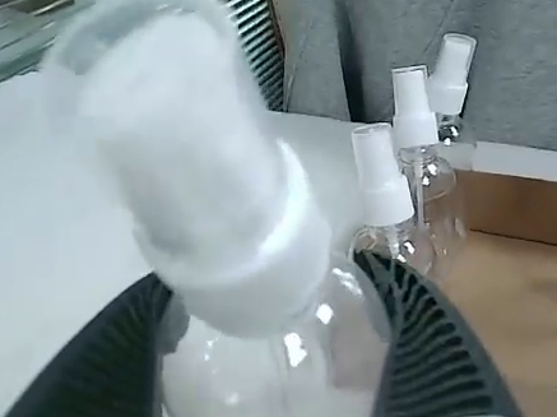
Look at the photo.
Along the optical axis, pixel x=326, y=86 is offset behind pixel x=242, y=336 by 44 centimetres.
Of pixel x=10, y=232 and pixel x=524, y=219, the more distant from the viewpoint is pixel x=10, y=232.
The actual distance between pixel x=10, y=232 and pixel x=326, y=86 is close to 30 centimetres.
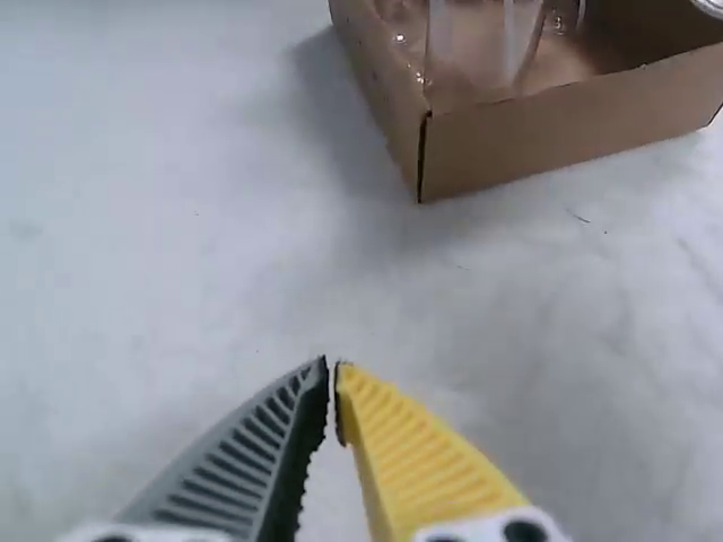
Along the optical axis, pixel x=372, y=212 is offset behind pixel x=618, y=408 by 5 centimetres.
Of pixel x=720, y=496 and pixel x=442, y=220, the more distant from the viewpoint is pixel x=442, y=220.
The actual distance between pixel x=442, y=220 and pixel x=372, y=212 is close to 3 centimetres.
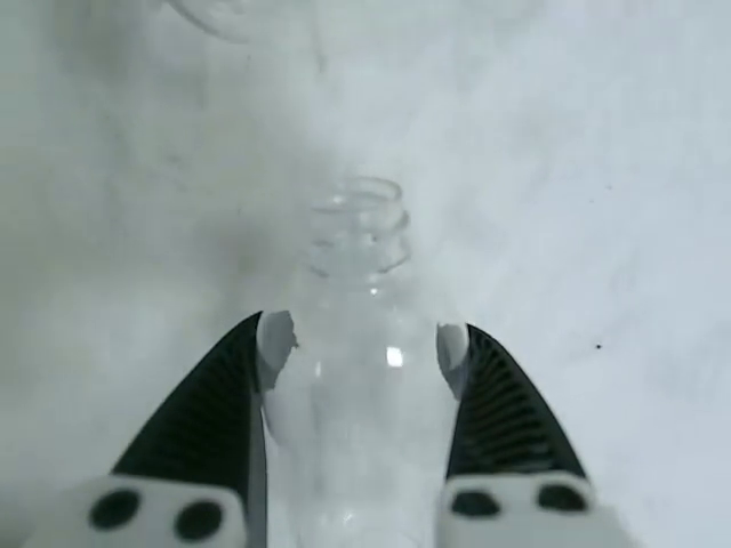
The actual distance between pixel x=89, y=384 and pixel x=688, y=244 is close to 17 centimetres.
